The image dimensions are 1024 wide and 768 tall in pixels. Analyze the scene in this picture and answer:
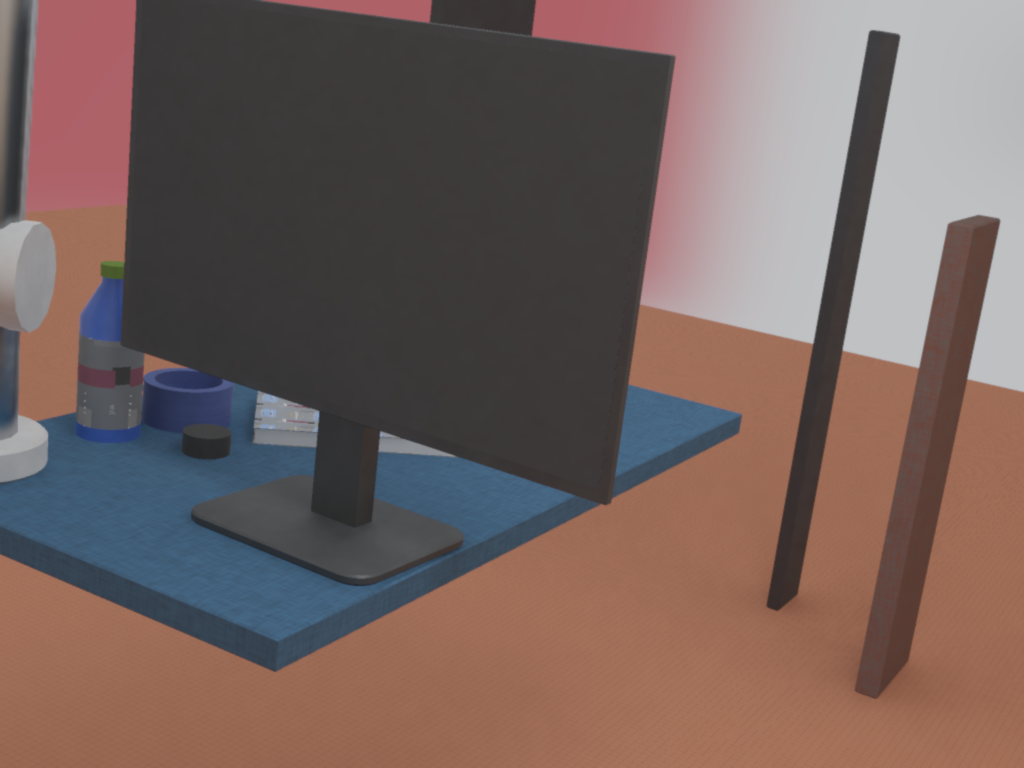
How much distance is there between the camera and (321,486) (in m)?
1.320

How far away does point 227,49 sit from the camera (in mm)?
1287

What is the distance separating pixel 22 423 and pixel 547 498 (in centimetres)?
54.3

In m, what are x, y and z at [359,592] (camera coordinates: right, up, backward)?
(-0.130, -0.178, -1.190)

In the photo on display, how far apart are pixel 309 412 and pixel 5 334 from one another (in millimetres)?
387

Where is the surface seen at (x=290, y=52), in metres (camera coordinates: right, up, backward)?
(-0.198, 0.297, -1.246)

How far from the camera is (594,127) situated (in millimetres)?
1086

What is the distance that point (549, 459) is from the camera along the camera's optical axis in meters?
1.158

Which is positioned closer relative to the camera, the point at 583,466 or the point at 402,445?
the point at 583,466

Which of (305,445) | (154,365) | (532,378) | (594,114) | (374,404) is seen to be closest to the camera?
(594,114)

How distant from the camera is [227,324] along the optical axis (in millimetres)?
1342

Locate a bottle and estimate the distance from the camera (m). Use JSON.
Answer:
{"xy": [107, 367], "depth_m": 1.459}

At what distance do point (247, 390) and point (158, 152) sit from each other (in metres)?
0.441

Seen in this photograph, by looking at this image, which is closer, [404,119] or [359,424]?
[404,119]

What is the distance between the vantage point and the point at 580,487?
1.146m

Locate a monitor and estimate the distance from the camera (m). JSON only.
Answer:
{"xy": [391, 250], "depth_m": 1.217}

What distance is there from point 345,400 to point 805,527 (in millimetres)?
2102

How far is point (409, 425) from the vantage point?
4.054 ft

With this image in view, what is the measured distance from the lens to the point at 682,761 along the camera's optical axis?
8.069 ft
